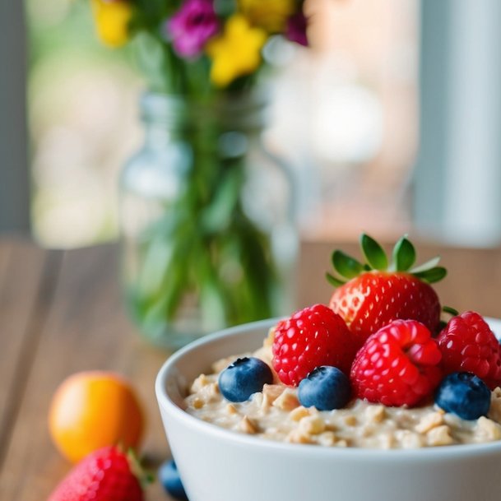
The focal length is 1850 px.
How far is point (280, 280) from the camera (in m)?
0.778
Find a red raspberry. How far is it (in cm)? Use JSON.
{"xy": [397, 365], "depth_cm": 50.7}
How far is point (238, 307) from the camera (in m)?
0.772
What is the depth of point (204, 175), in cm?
76.3
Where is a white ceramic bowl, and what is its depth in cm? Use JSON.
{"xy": [380, 496], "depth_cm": 49.2}
